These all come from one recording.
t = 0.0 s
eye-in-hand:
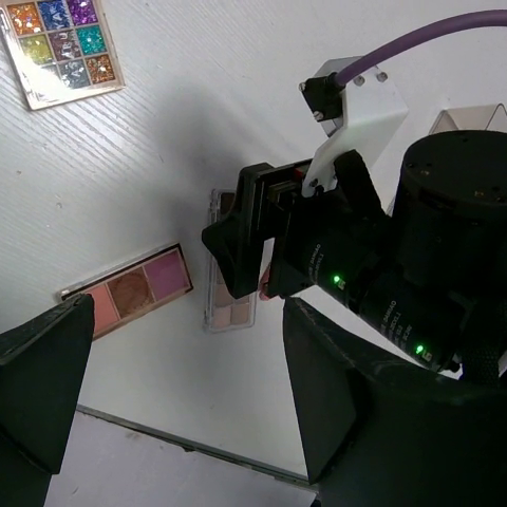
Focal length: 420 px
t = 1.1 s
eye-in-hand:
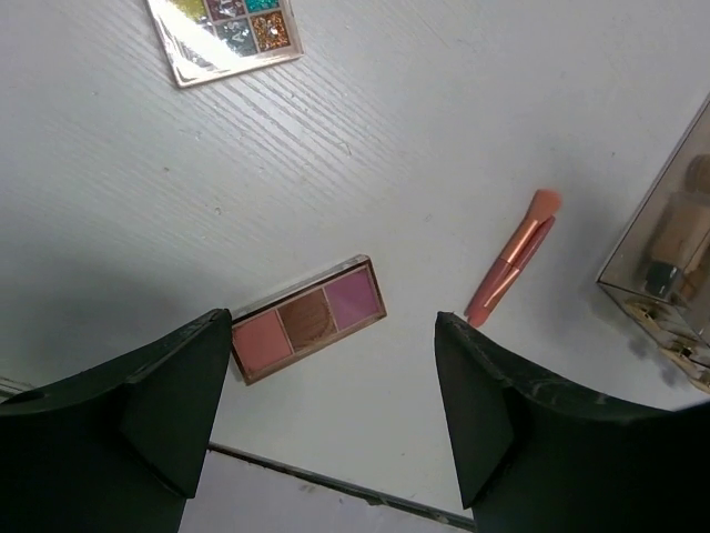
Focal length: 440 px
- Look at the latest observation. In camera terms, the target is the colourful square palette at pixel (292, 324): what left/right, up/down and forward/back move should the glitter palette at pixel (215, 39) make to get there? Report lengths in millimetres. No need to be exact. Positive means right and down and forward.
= 34, 155, 52
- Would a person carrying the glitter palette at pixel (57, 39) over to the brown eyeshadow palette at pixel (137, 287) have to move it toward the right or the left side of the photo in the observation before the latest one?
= right
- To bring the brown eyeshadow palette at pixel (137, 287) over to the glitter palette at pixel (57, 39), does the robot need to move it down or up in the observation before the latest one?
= up
